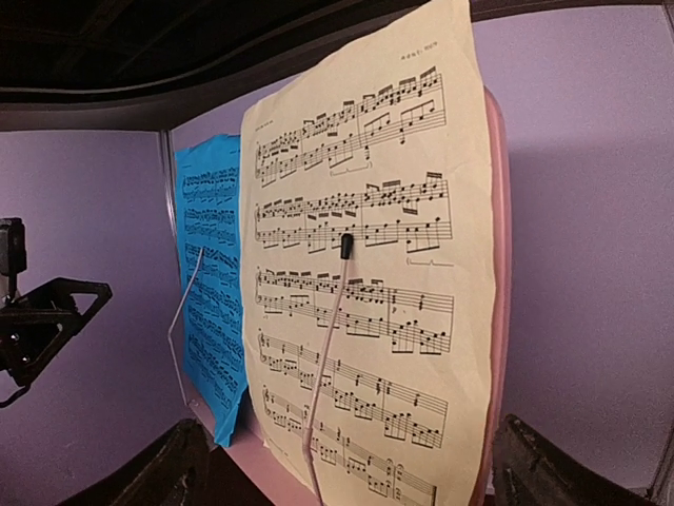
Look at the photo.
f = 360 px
How far is it from point <349, 374> over to point <461, 80> (meters)? A rough figure will do. Number only. Answer: 0.16
How far is it from point <204, 399> over to point <628, 323> (meters)? A rough figure will do. Number only. Answer: 0.54
How far is it from point <532, 389> over to point <83, 359> (meters)? A rough figure will do. Number only. Answer: 0.92
Point <83, 359> vs point <461, 80>, which is nearer the lens? Answer: point <461, 80>
Depth of point <628, 323> from the viewer (meters)? A rough figure will do. Number only. Answer: 0.36
Looking at this photo, what's the depth of point <143, 345> (meters)? A rough figure will do. Number only. Answer: 0.82
